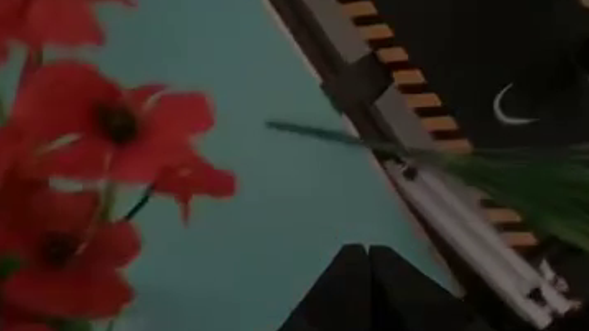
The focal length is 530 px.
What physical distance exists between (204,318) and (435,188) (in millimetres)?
180

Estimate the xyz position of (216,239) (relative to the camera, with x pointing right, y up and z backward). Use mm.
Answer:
(-53, -51, -368)

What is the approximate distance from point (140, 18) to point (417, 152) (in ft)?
0.700

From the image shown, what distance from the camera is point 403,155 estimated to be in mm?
367

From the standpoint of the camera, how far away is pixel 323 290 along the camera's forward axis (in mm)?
82

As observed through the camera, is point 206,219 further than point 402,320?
Yes

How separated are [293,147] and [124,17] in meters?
0.148

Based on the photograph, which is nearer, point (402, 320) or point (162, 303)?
point (402, 320)

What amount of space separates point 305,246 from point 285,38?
14.5 centimetres

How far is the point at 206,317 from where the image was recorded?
36.4 centimetres

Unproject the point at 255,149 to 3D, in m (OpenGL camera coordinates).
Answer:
(-0.026, 0.011, -0.372)

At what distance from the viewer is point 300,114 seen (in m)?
0.373

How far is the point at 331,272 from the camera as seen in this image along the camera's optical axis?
9.1 centimetres

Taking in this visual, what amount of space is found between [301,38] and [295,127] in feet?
0.209

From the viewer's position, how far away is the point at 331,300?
78mm

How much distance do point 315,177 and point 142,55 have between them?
14.7cm

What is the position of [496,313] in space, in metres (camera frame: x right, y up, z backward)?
(0.130, -0.095, -0.333)

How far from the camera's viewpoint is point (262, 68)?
376 millimetres

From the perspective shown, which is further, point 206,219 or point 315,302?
point 206,219

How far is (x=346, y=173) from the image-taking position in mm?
370

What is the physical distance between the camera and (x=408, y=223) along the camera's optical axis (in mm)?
368
